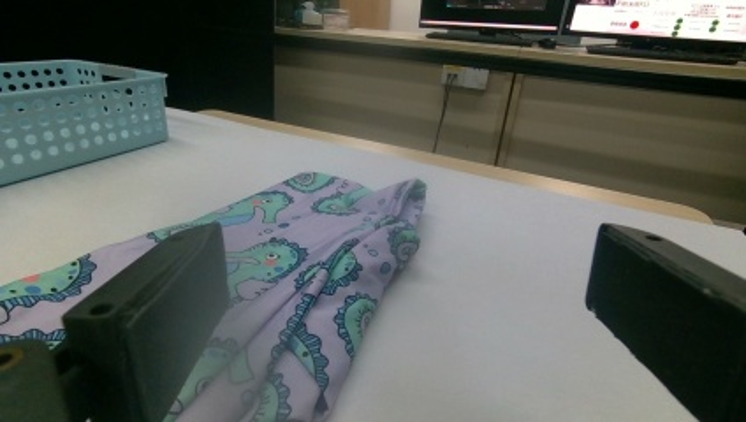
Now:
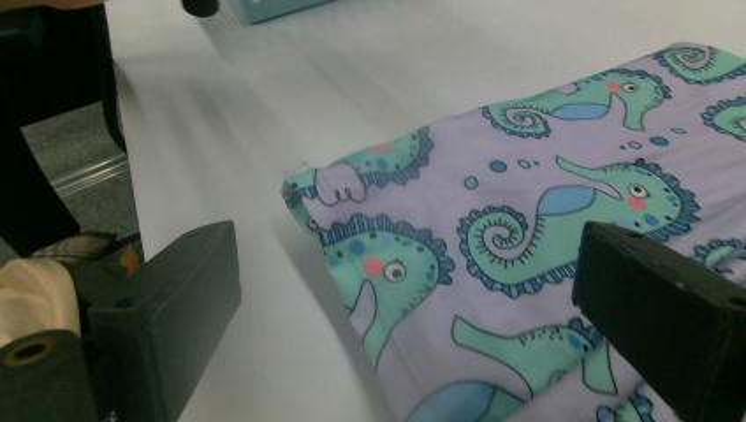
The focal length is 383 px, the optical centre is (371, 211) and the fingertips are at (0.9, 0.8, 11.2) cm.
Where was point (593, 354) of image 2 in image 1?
[233, 358]
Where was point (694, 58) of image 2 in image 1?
[305, 179]
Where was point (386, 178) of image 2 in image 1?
[36, 299]
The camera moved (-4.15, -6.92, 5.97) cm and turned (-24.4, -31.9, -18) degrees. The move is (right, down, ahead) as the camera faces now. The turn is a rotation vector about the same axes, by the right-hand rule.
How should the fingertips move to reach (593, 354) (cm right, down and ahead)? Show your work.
Match in image 1: (233, 358)
Lens distortion: small
With the camera's turn undone = (233, 358) rotated by (24.4, 31.9, 18) degrees = (444, 172)
Parallax in y = 172 - 354 = -182 px
Pixels from centre = 172 - 211 = -39 px
Depth = (focal length * move down - pixels from centre * move ahead) / parallax = (383 * (-6.92) - (-39) * 5.97) / (-182) = (-2650.36 - (-232.83)) / (-182) = -2417.53 / (-182) = 13.3 cm
Right of the camera = (x - centre x) * depth / focal length = (593 - 371) * 13.3 / 383 = 7.7 cm
Down from the camera = (y - centre y) * depth / focal length = (354 - 211) * 13.3 / 383 = 5.0 cm
From the fingertips = (right, down, depth) - fingertips = (7.7, 5.0, 13.3) - (0.9, 0.8, 11.2) = (6.8, 4.2, 2.1) cm
Between the fingers? no
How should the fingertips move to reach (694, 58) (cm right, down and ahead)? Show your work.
Match in image 1: (305, 179)
Lens distortion: small
With the camera's turn undone = (305, 179) rotated by (24.4, 31.9, 18) degrees = (582, 0)
Parallax in x = 582 - 694 = -112 px
Pixels from centre = 582 - 371 = 211 px
Depth = (focal length * move right - pixels from centre * move ahead) / parallax = (383 * (-4.15) - 211 * 5.97) / (-112) = (-1589.45 - 1259.67) / (-112) = -2849.12 / (-112) = 25.4 cm
Right of the camera: about 21.6 cm
Down from the camera: about -10.3 cm
From the fingertips = (right, down, depth) - fingertips = (21.6, -10.3, 25.4) - (0.9, 0.8, 11.2) = (20.7, -11.1, 14.2) cm
Between the fingers? no
